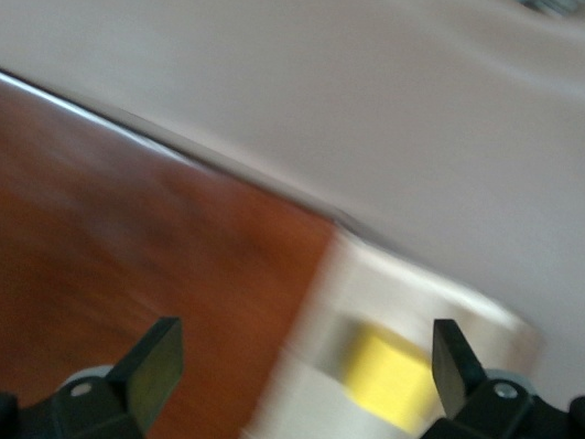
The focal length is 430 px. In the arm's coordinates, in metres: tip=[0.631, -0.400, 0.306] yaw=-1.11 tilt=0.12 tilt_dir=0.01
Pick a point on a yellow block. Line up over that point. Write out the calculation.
Yellow block: at (388, 359)
Spot straight below the gripper: (309, 283)
Offset right in the picture ≈ 0.077 m
Offset up in the picture ≈ -0.121 m
Picture right, in the arm's axes = (cos(yaw), sin(yaw)) = (cos(-1.11), sin(-1.11)) = (0.445, -0.896)
Picture up, in the arm's axes = (-sin(yaw), cos(yaw)) = (0.896, 0.445)
Move = offset right × picture right + offset up × picture up = 0.077 × (0.445, -0.896) + (-0.121) × (0.896, 0.445) = (-0.074, -0.123) m
Goal = tip + move = (0.631, -0.400) + (-0.074, -0.123) = (0.557, -0.523) m
Length of the move = √((-0.074)² + (-0.123)²) = 0.144 m
Lined up already (within 0.02 m)? 0.144 ≥ 0.02, so no
